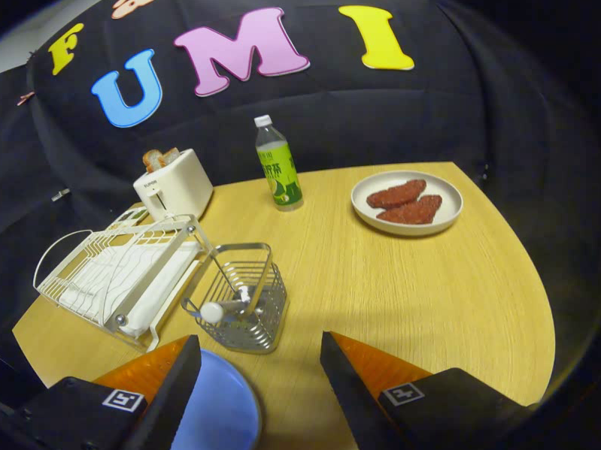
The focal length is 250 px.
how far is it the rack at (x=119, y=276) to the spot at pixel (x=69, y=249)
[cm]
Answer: 78.7 centimeters
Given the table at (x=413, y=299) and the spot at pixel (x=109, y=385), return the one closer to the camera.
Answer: The spot at pixel (x=109, y=385)
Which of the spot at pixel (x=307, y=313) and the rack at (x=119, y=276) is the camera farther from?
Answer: The rack at (x=119, y=276)
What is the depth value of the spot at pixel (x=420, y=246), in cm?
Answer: 32.7 centimeters
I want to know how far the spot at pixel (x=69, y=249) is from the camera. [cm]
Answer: 75.6 centimeters
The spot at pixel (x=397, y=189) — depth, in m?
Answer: 0.442 meters
